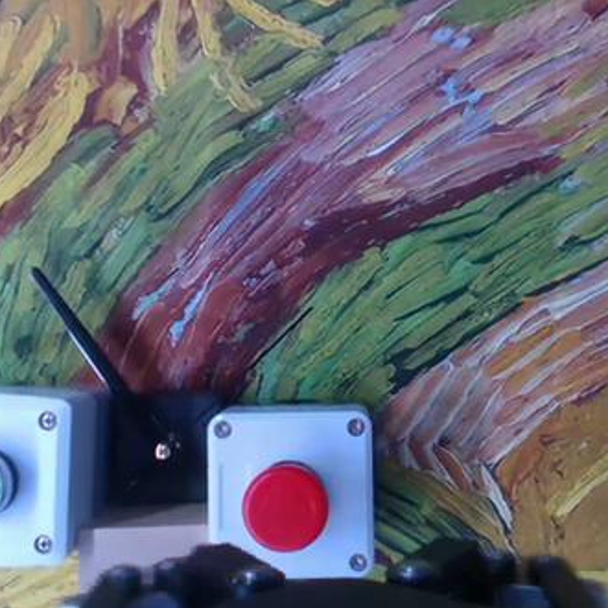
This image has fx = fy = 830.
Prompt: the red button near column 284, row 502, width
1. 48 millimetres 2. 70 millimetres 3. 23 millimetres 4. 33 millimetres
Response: 4.

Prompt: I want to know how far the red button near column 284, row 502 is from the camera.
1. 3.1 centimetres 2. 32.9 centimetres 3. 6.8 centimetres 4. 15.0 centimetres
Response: 2.

